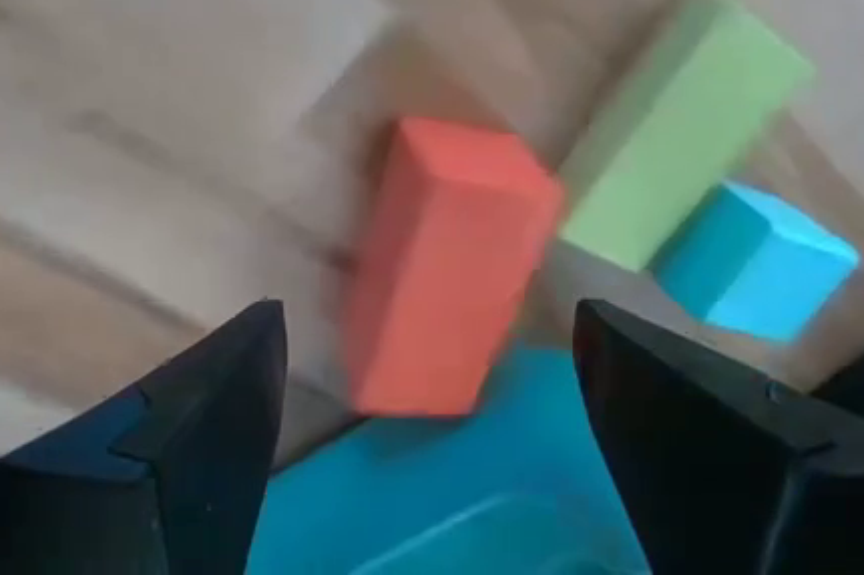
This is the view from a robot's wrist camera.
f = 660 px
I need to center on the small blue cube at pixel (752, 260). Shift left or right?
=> Right
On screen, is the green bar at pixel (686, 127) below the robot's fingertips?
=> No
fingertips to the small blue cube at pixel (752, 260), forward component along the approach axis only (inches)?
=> 1.7 in
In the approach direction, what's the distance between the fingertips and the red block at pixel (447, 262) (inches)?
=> 1.0 in
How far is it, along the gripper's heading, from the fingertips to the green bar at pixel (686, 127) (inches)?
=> 1.9 in
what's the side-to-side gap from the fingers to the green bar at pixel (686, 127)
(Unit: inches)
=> 2.3 in to the right
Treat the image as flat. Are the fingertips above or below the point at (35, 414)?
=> Above
